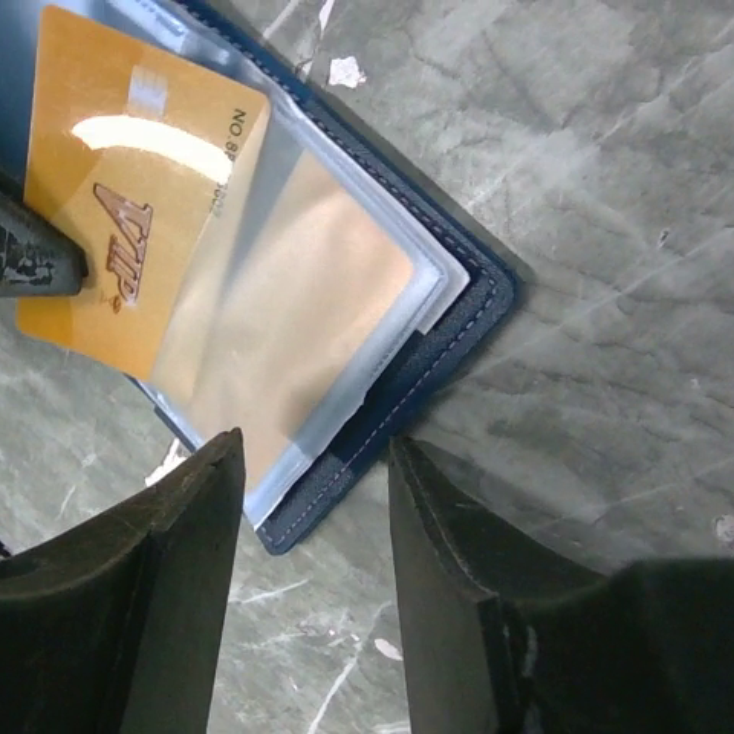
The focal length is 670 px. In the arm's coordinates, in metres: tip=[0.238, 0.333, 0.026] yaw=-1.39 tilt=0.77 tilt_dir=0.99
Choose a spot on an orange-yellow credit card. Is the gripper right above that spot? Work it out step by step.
Orange-yellow credit card: pixel (149, 126)
Spot straight below the gripper: (335, 433)
Gap right in the image ≈ -0.043 m
Gap up in the image ≈ 0.068 m
Image right, in the arm's axes = (cos(yaw), sin(yaw)) = (cos(-1.39), sin(-1.39)) = (0.180, -0.984)
Image up, in the arm's axes = (-sin(yaw), cos(yaw)) = (0.984, 0.180)
Move = gap right * image right + gap up * image up = -0.043 * (0.180, -0.984) + 0.068 * (0.984, 0.180) = (0.059, 0.055) m
Target = tip + move = (0.238, 0.333) + (0.059, 0.055) = (0.297, 0.388) m
Distance to move = sqrt(0.059^2 + 0.055^2) = 0.081 m
Lined up (within 0.02 m)? 0.081 >= 0.02, so no
